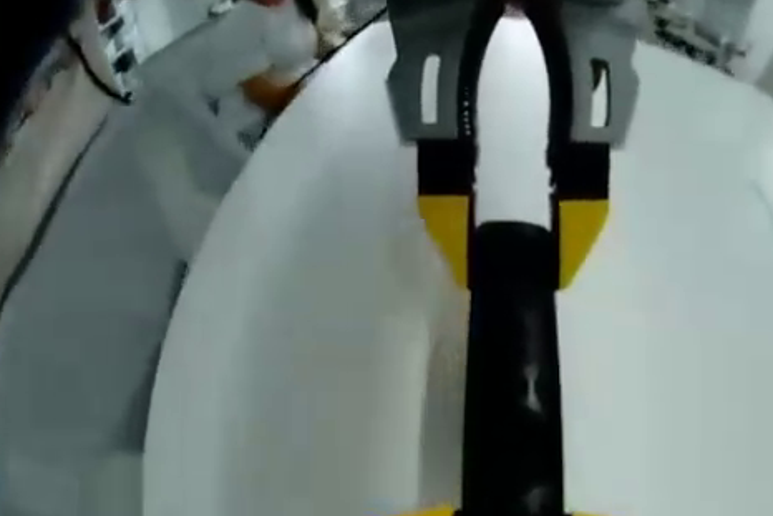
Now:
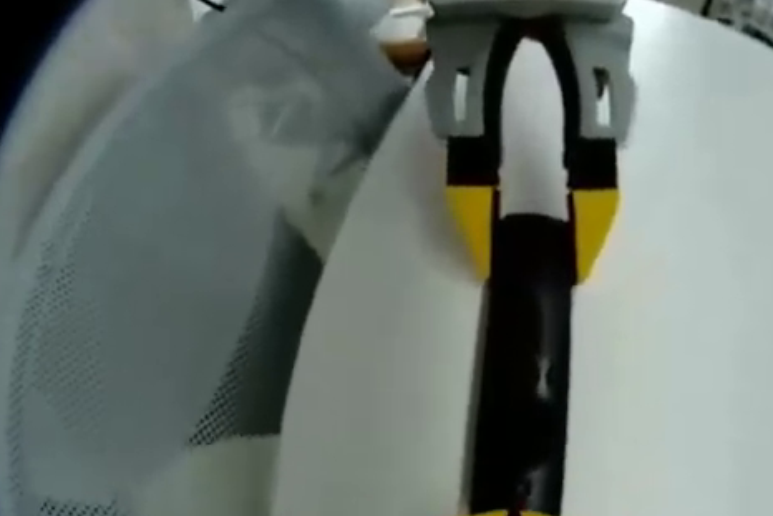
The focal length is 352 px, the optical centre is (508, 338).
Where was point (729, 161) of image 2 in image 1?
[497, 163]
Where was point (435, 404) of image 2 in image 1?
[215, 394]
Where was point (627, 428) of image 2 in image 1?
[325, 411]
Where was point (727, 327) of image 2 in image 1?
[434, 320]
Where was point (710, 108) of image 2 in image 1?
[505, 116]
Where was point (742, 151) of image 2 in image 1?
[523, 150]
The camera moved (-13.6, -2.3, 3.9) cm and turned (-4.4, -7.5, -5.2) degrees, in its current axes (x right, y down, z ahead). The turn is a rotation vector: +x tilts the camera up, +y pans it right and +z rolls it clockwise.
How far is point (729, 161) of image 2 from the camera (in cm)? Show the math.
In image 1: (497, 163)
Lens distortion: too large to triangulate
Depth by eye ~ 21.3 cm
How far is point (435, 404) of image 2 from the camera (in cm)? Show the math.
In image 1: (215, 394)
Lens distortion: too large to triangulate
Depth by eye ~ 15.4 cm
